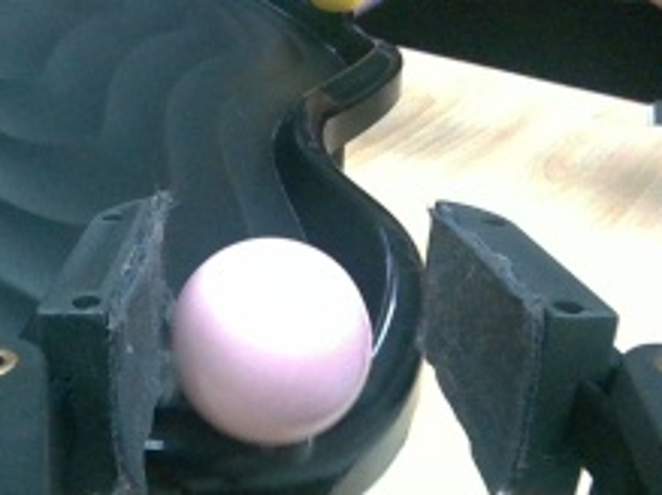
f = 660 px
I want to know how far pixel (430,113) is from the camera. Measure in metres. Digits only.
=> 0.509
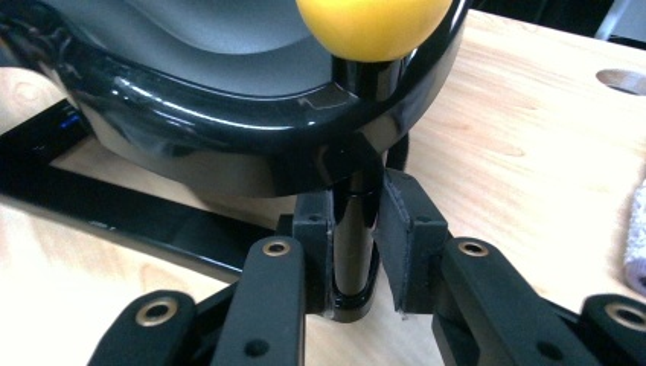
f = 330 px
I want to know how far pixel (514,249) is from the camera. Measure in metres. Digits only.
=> 0.173
